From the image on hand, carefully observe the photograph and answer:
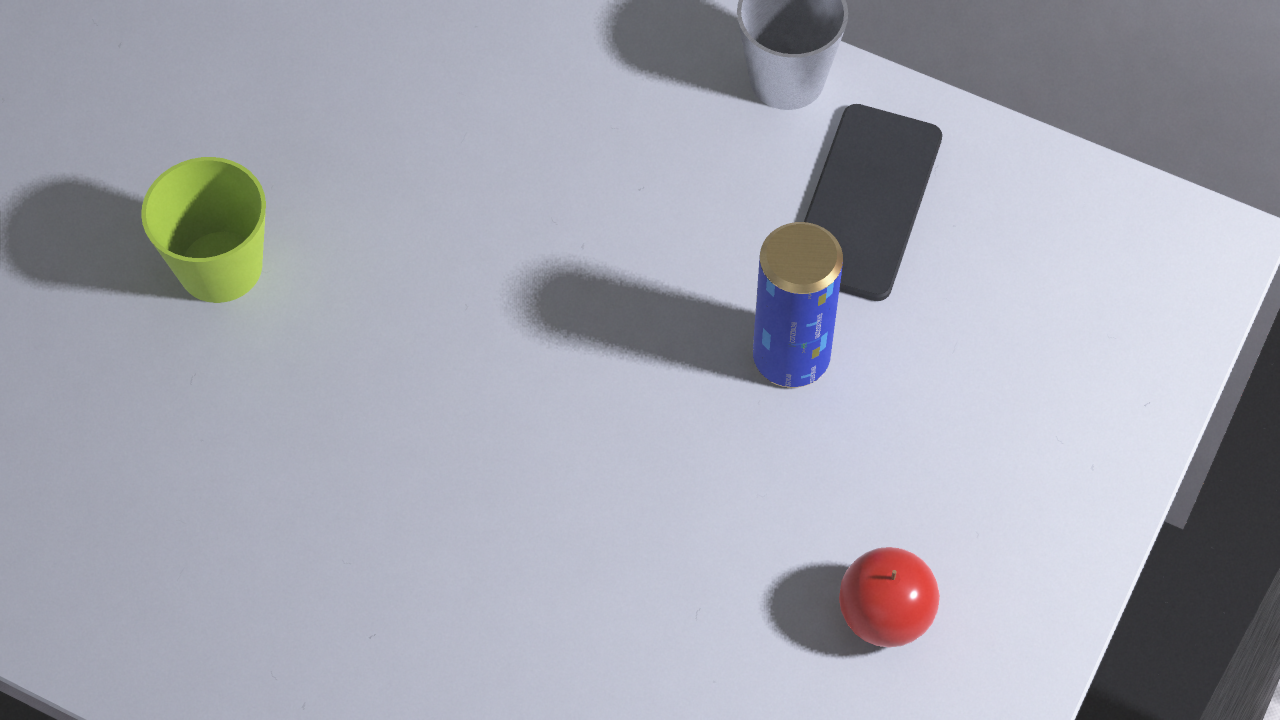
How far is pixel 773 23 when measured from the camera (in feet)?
5.960

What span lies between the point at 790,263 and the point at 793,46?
0.291m

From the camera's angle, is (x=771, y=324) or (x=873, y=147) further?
(x=873, y=147)

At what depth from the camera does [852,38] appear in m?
2.236

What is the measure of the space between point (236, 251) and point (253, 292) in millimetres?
76

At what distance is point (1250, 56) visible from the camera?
78.87 inches

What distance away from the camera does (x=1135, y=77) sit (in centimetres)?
209.3

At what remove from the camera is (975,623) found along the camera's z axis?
162.5cm

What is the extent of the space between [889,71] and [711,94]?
0.131 meters

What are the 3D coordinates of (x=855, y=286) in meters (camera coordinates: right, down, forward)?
(0.148, -0.051, 1.737)

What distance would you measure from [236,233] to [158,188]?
79 millimetres

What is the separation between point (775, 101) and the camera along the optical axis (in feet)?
5.936

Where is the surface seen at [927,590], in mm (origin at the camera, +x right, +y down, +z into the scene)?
(180, 144, 1581)

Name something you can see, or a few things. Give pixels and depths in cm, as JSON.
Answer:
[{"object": "can", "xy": [796, 303], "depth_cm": 160.6}, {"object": "cup", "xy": [790, 36], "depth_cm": 183.0}]

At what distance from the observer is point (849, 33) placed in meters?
2.232

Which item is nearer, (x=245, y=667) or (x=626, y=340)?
(x=245, y=667)

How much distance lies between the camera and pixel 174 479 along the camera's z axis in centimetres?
167.7
